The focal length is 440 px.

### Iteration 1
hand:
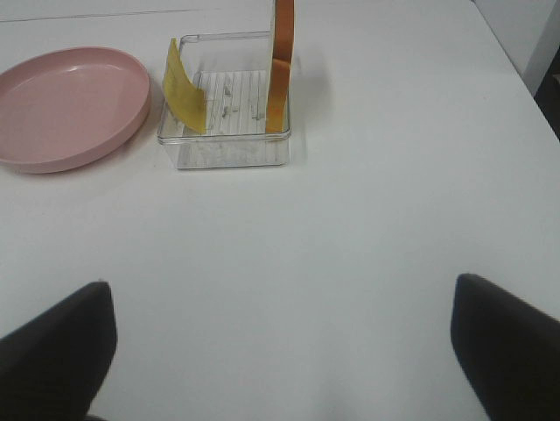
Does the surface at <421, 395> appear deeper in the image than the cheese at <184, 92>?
no
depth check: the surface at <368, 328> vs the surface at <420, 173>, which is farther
The surface at <420, 173> is the farther one.
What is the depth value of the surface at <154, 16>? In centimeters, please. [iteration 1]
The depth is 67.6 cm.

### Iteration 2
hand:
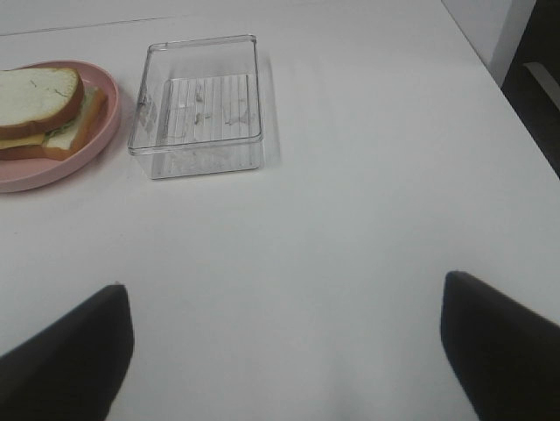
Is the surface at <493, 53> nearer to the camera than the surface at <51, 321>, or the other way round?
The surface at <51, 321> sits closer.
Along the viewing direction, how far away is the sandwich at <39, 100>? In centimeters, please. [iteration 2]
The sandwich at <39, 100> sits about 48.9 cm away.
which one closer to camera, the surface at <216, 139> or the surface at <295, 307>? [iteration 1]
The surface at <295, 307> sits closer.
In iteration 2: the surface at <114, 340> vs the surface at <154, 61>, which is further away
The surface at <154, 61> sits farther back.
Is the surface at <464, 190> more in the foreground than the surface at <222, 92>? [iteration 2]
yes
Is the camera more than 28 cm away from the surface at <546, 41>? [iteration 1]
yes
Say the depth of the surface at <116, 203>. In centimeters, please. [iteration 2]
Looks like 44.7 cm.
